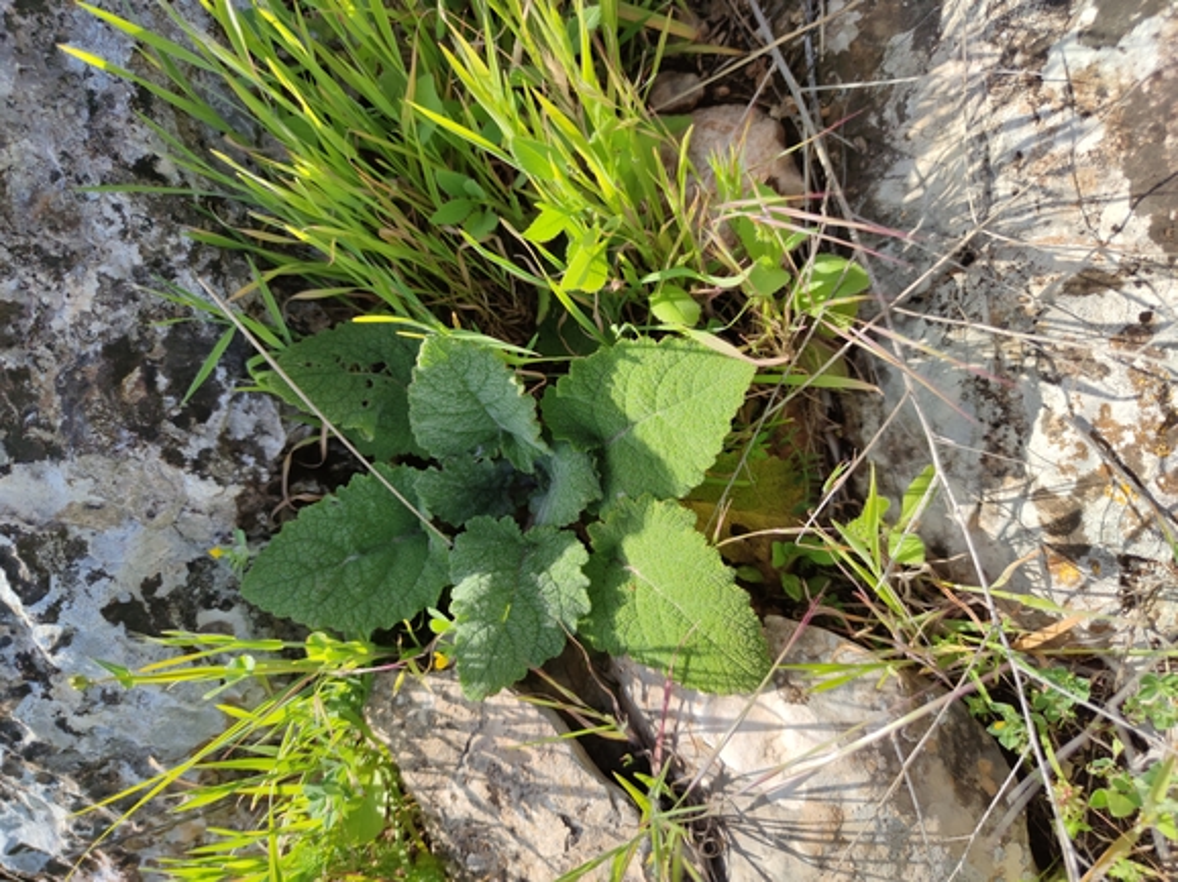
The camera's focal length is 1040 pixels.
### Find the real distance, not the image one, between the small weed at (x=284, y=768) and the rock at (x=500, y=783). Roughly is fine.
Best guess: 106 millimetres.

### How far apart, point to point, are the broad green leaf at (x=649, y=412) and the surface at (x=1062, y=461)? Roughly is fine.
Roughly 184 millimetres.

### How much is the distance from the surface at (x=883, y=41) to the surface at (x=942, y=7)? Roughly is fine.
Around 29 millimetres.

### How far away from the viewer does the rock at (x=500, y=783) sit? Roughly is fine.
519 millimetres.

